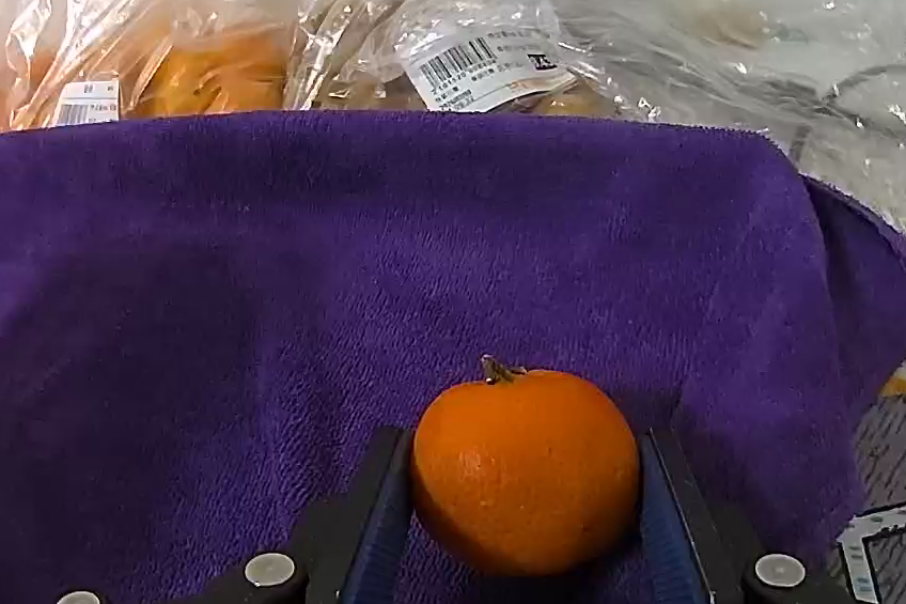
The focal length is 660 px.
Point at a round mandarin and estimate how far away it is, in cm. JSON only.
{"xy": [525, 470], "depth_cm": 9.6}
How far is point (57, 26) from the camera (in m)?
0.244
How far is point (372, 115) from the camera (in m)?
0.186
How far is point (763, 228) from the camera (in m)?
0.148
